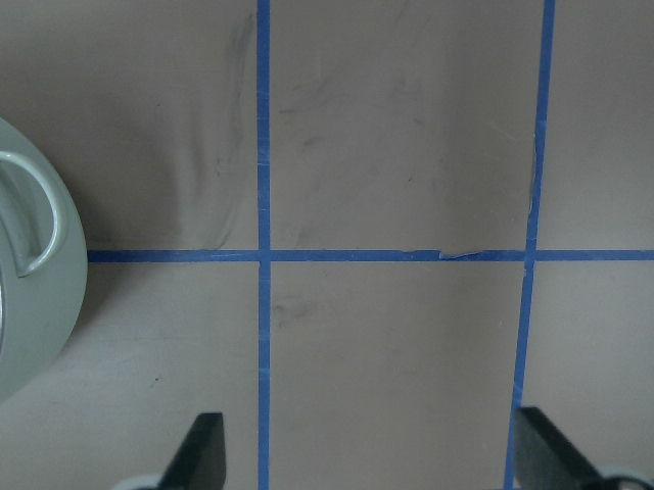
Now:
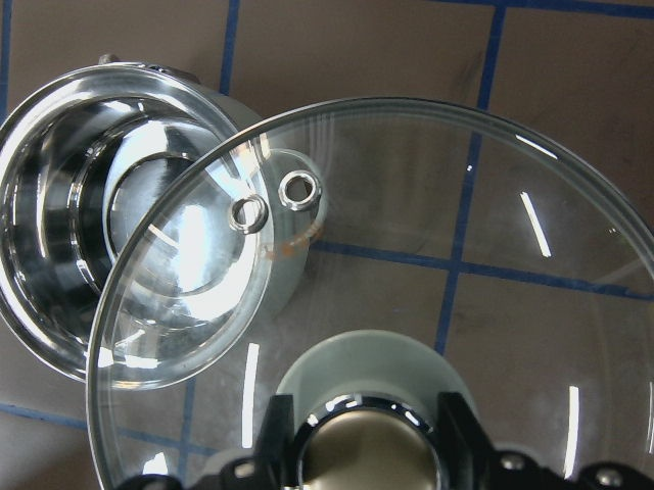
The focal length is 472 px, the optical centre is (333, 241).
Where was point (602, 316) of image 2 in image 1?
[418, 284]
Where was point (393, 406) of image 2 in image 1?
moved
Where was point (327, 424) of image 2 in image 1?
out of view
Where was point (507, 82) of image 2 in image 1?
[285, 47]
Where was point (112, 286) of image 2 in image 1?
out of view
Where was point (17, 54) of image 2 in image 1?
out of view
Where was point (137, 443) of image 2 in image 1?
out of view
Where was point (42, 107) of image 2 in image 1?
out of view
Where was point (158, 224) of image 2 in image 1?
out of view
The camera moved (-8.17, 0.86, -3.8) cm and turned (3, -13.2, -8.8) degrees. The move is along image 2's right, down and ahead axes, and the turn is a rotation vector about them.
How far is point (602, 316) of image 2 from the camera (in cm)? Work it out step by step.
In image 1: (418, 284)
Lens distortion: small
With the camera's turn undone = (418, 284) rotated by (-3, 13.2, 8.8) degrees = (528, 335)
Shift in x = 528 − 602 = -74 px
Pixels from centre = 528 − 333 = 195 px
Depth = (focal length × move right − pixels from centre × move ahead) / shift = (472 × (-8.17) − 195 × (-3.8)) / (-74) = (-3856.24 − (-741)) / (-74) = -3115.24 / (-74) = 42.1 cm
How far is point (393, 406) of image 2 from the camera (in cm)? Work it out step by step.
In image 1: it moved, so can't triangulate
Estimated depth ≈ 13.0 cm
